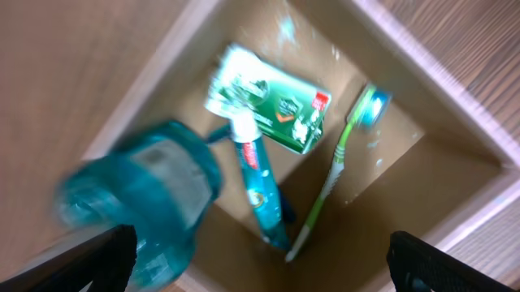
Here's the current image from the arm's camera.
(1) How far left/right must the TCP travel to sit in line with the container @ x=425, y=178? Roughly is fine.
Solution: Right: 5 in
(2) What distance lies between the bottle @ x=147, y=187 and the tips of the gripper? Roughly is fine.
Solution: 3 in
(3) How much farther forward along the tool axis is the container @ x=425, y=178 than the fingertips? Roughly is fine.
Solution: 4 in
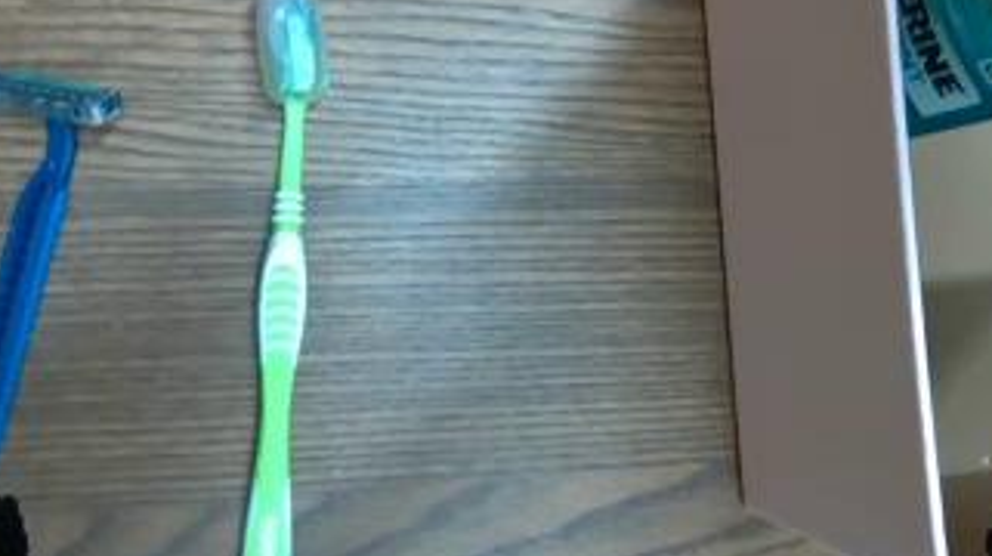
(4) How far left/right must the TCP travel to sit in line with the green-and-white toothbrush @ x=285, y=10? Roughly is fine.
Solution: Left: 2 in
(5) How much farther forward along the tool axis is the green-and-white toothbrush @ x=285, y=10 than the fingertips? Roughly is fine.
Solution: 8 in
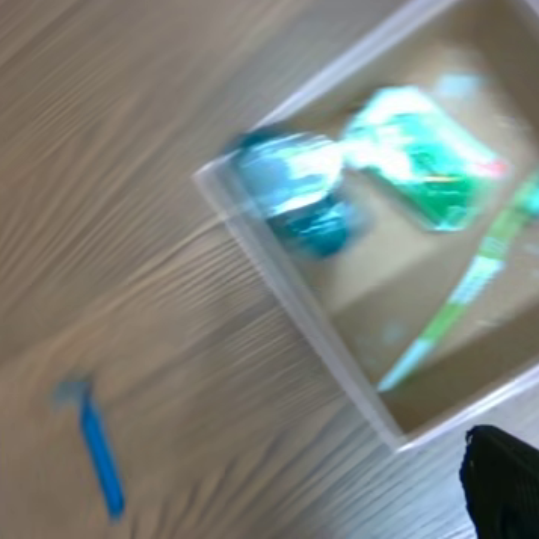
(6) How far left/right must the TCP travel to sit in line with the container @ x=512, y=58? Roughly is fine.
Solution: Right: 7 in
(7) How much farther forward along the tool axis is the container @ x=512, y=58 than the fingertips? Roughly is fine.
Solution: 10 in
